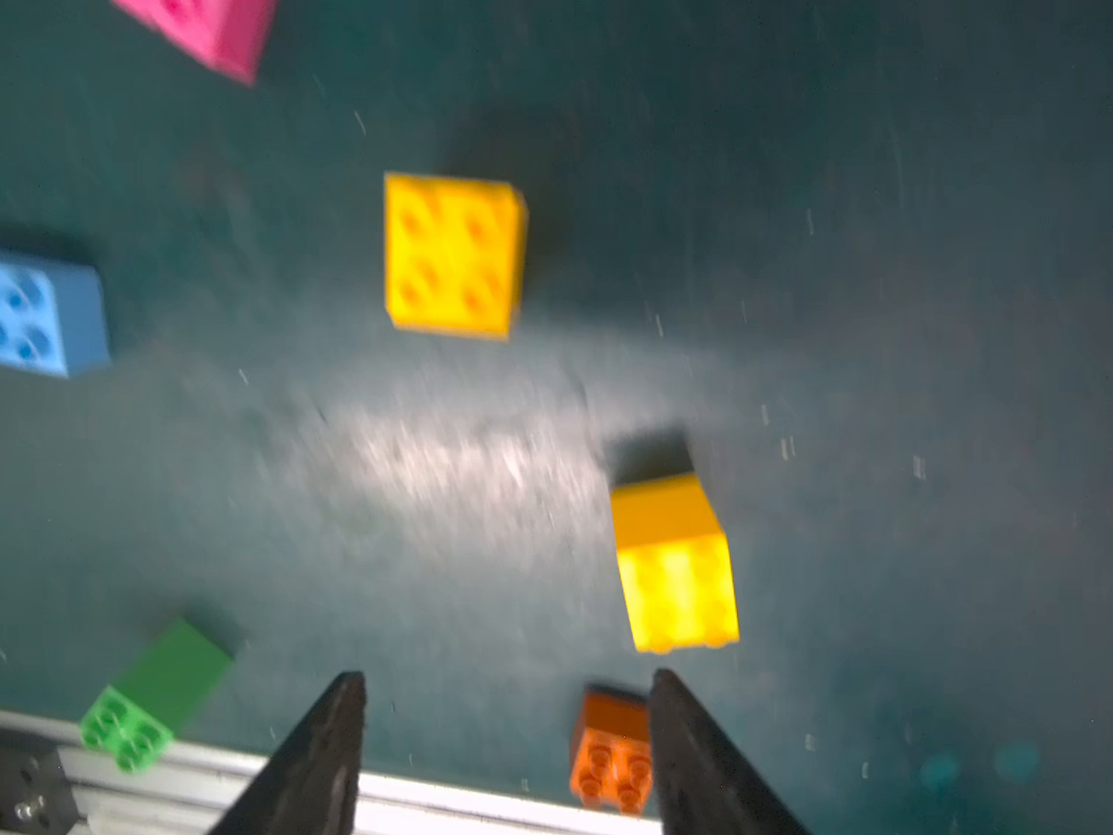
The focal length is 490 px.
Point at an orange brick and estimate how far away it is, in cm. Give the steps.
Pixel: (608, 757)
Opposite edges: (605, 805), (622, 698)
Apparent size = √((622 − 605)² + (805 − 698)²) = 108 px
Actual size ≈ 4.5 cm
Distance = focal length × actual size / apparent size = 490 × 4.5 / 108 = 20.4 cm
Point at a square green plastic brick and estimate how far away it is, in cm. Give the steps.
Pixel: (146, 706)
Opposite edges: (125, 673), (185, 723)
Apparent size = √((185 − 125)² + (723 − 673)²) = 78 px
Actual size ≈ 3.2 cm
Distance = focal length × actual size / apparent size = 490 × 3.2 / 78 = 20.1 cm
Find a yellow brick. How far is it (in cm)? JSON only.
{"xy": [454, 224], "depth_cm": 12.1}
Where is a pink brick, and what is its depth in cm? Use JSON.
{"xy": [218, 31], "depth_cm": 13.1}
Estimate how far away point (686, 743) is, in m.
0.075
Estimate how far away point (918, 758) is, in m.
0.205
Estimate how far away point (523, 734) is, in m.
0.229
